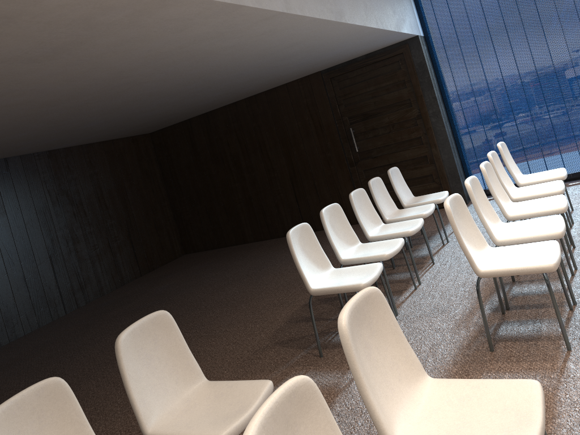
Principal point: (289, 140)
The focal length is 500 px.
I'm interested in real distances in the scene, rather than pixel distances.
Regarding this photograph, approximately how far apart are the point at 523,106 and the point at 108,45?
545 centimetres

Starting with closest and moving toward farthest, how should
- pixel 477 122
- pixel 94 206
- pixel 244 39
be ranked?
pixel 244 39 → pixel 477 122 → pixel 94 206

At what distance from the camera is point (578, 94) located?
248 inches

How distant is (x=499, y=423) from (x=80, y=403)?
11.5ft

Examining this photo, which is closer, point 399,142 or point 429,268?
point 429,268

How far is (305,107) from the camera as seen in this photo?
26.0 feet

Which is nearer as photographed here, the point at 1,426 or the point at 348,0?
the point at 1,426

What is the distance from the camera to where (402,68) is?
23.3ft

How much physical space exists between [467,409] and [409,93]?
5.72 meters

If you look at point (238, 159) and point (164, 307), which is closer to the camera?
point (164, 307)

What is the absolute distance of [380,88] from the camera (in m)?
7.34

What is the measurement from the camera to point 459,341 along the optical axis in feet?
10.4

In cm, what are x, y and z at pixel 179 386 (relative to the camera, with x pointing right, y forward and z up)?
(-54, 244, -121)

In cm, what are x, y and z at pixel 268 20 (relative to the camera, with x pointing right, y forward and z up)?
(-16, 379, 92)

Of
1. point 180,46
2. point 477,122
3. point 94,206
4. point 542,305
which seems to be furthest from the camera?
point 94,206

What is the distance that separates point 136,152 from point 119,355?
7.37m

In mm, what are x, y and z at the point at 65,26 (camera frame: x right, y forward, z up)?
(-1214, 2683, 616)

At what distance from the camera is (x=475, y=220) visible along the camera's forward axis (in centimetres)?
596

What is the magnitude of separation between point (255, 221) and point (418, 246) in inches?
148

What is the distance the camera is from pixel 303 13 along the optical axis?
3946mm

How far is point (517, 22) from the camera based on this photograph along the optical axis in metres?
6.51

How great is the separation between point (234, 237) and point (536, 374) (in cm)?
682

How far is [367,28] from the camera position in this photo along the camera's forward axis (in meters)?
5.27
